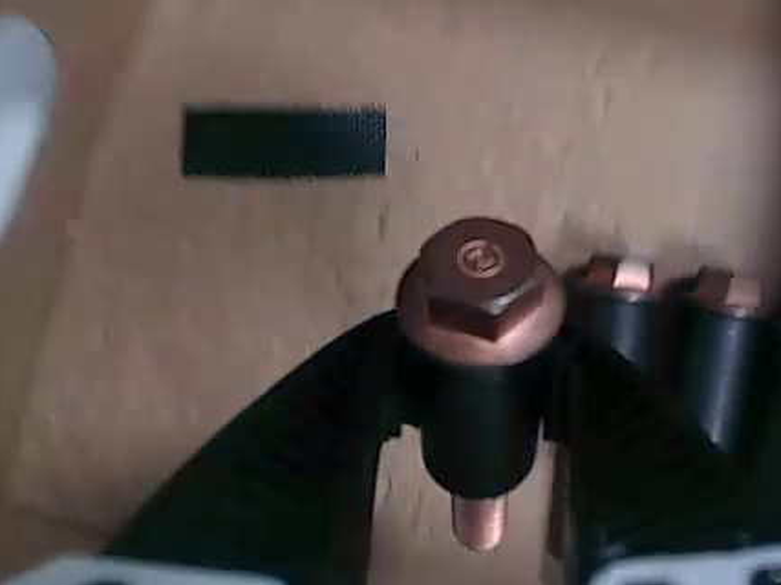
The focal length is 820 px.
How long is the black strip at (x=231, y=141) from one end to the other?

around 0.052 m

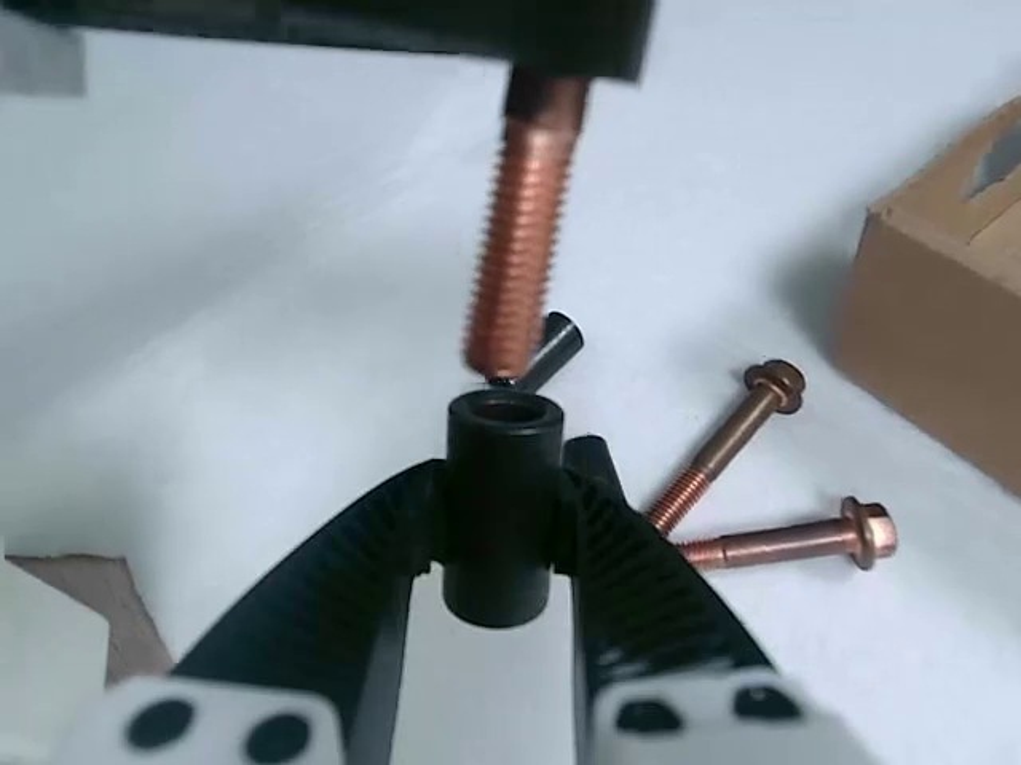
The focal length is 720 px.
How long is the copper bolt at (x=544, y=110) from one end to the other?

around 0.036 m

